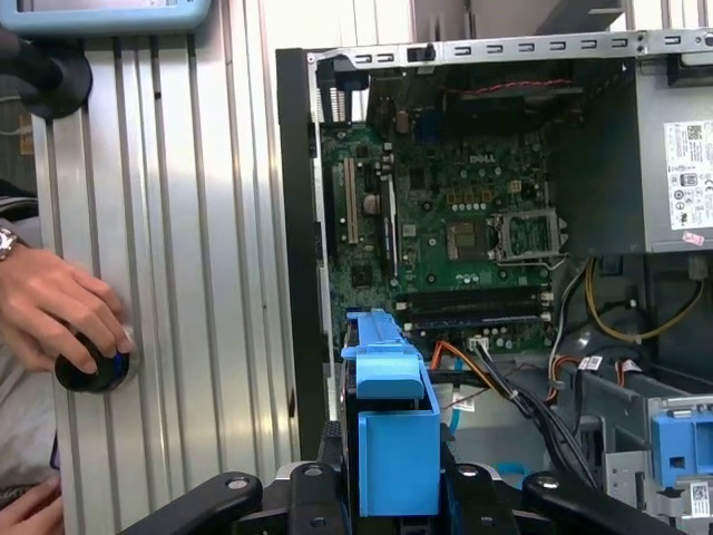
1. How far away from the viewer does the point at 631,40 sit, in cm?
30.3 cm
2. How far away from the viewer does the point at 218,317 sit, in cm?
47.8 cm
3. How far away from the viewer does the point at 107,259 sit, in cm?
47.7 cm
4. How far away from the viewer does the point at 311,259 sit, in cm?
30.1 cm
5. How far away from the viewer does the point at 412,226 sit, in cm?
45.8 cm
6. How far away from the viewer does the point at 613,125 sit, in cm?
34.7 cm
